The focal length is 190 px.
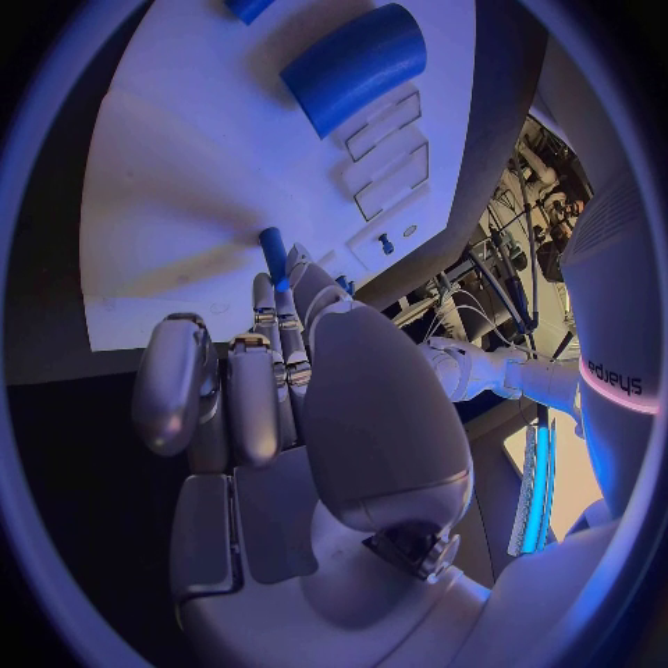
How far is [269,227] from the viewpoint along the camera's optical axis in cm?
13.8

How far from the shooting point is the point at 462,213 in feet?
0.901

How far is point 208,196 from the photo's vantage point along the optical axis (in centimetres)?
8.9

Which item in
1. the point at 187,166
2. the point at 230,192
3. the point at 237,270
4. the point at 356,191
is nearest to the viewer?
the point at 187,166

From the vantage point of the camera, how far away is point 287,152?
9.3 cm

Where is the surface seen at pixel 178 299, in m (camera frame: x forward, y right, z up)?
(0.145, -0.144, 0.026)

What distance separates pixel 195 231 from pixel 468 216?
0.447 m

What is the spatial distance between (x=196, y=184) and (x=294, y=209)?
7.5 cm

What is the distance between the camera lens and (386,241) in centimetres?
21.9

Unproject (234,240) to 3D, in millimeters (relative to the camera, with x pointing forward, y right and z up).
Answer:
(130, -75, 59)

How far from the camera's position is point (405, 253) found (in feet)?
1.052

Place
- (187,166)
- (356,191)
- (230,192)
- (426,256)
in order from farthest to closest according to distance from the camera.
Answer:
(426,256) > (356,191) > (230,192) > (187,166)

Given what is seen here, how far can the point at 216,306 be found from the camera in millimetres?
191

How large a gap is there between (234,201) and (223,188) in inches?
0.46

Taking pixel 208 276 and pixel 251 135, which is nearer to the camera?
pixel 251 135

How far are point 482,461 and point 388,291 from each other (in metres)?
2.758

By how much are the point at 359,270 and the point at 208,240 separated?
225mm

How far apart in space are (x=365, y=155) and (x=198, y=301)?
0.185 m

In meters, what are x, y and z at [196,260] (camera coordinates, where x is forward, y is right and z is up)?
(0.123, -0.105, 0.046)

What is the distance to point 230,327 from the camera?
248 millimetres

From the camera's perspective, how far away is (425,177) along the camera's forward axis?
0.425 feet

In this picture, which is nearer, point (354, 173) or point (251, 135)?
point (251, 135)

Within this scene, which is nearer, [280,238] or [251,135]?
[251,135]
